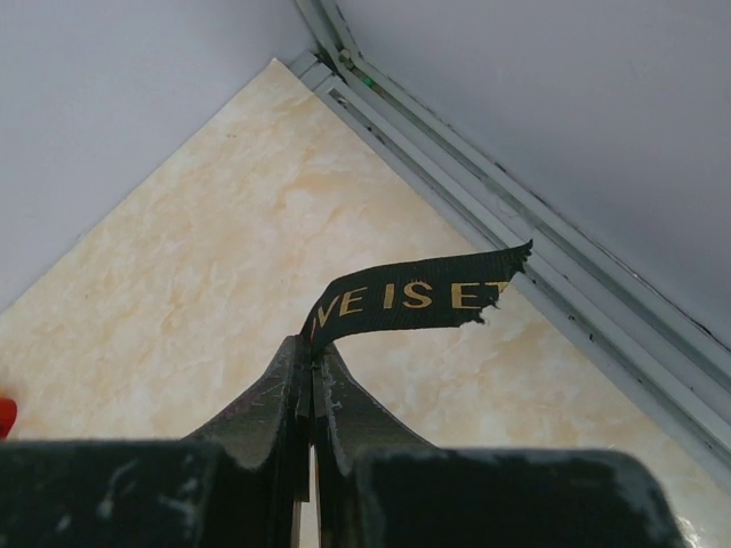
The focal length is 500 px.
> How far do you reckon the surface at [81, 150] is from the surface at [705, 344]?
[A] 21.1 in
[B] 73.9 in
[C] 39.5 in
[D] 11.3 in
A
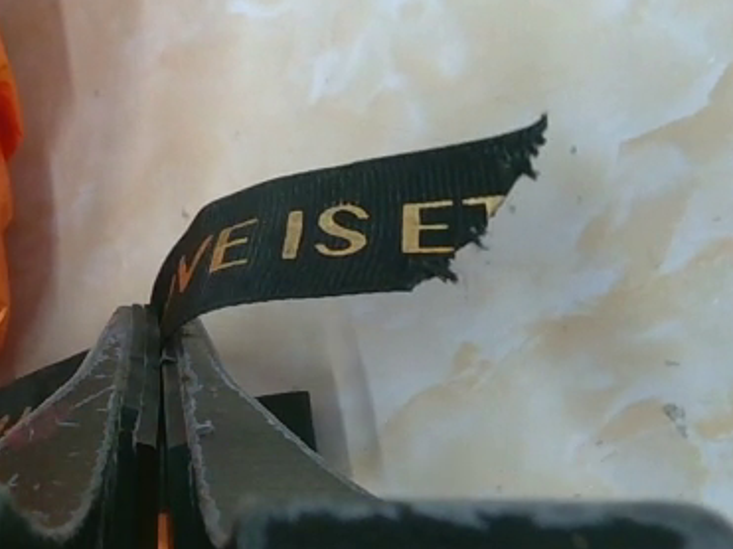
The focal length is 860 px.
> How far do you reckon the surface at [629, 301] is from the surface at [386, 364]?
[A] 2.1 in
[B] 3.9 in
A
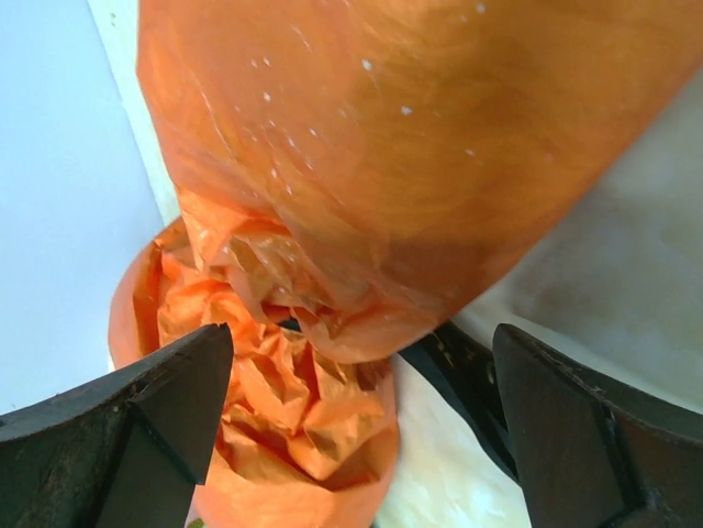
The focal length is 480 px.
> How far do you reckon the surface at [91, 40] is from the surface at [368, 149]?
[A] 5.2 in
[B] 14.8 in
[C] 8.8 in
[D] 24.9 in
B
